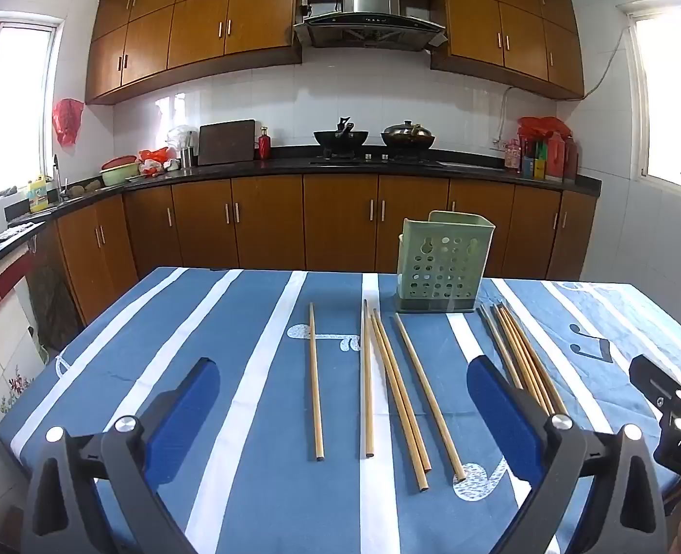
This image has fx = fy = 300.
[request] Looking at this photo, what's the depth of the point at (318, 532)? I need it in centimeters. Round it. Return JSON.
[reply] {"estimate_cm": 16}
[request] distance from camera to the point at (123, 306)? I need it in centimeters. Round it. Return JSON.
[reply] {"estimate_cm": 44}
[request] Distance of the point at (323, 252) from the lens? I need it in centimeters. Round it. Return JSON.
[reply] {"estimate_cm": 163}
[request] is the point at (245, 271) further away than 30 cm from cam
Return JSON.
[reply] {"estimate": true}
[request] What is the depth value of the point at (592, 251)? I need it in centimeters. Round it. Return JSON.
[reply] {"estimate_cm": 154}
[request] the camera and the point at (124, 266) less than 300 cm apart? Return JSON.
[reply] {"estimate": true}
